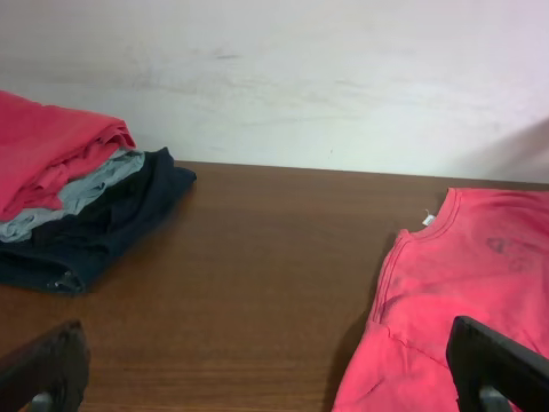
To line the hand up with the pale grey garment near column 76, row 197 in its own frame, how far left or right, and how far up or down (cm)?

20.8 cm to the left, 9.2 cm down

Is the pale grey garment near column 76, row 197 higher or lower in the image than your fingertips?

higher

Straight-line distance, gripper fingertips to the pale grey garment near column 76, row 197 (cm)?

36.5 cm

